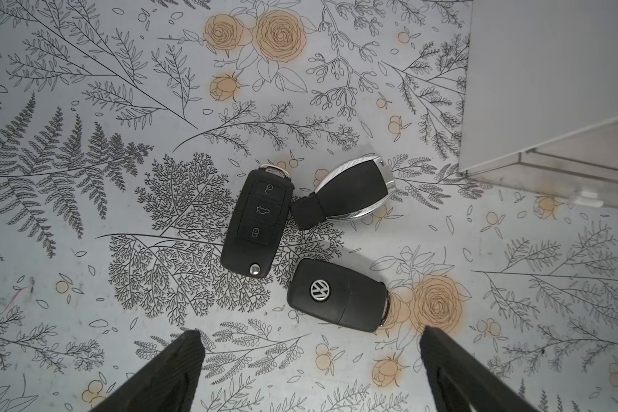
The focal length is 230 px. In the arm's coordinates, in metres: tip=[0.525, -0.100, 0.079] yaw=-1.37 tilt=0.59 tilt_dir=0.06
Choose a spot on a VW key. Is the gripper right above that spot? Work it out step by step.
VW key: at (337, 294)
Going straight down, the gripper lands at: (300, 303)
Offset right in the picture ≈ 0.024 m
Offset up in the picture ≈ 0.005 m
Picture right, in the arm's axes = (cos(yaw), sin(yaw)) = (cos(-1.37), sin(-1.37)) = (0.199, -0.980)
Picture up, in the arm's axes = (-sin(yaw), cos(yaw)) = (0.980, 0.199)
Move = offset right * picture right + offset up * picture up = 0.024 * (0.199, -0.980) + 0.005 * (0.980, 0.199) = (0.010, -0.023) m
Target = tip + move = (0.525, -0.100) + (0.010, -0.023) = (0.535, -0.123) m
Length of the move = sqrt(0.010^2 + (-0.023)^2) = 0.025 m
Lined up (within 0.02 m)? 0.025 >= 0.02, so no
